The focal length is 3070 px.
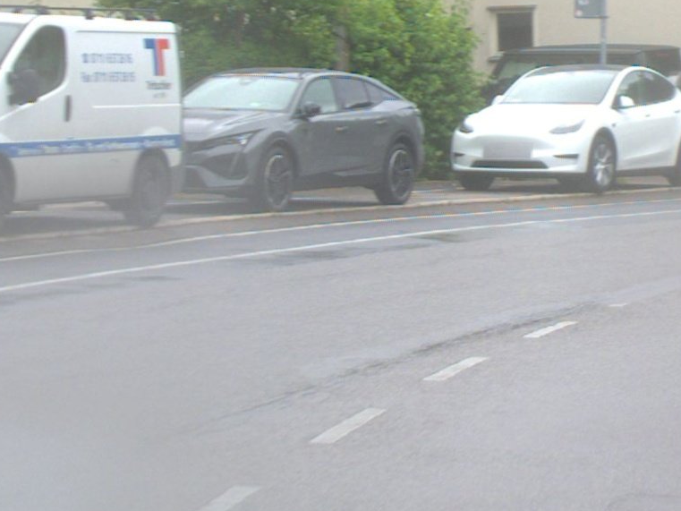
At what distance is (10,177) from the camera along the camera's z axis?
25.6m

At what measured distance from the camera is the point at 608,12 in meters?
43.1

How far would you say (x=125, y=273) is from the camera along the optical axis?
23355mm

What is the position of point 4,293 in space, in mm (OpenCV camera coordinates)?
(-2328, 265, 21306)

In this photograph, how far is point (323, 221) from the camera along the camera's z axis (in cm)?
3114

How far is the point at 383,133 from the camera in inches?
1296

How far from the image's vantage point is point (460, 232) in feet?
98.3

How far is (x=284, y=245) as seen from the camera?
89.7 ft

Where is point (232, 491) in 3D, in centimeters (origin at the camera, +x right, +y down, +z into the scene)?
(-41, 90, 1175)

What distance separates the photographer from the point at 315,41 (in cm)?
3897

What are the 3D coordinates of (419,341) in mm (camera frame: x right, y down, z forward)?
(475, 513, 18463)

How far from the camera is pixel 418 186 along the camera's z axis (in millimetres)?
33879
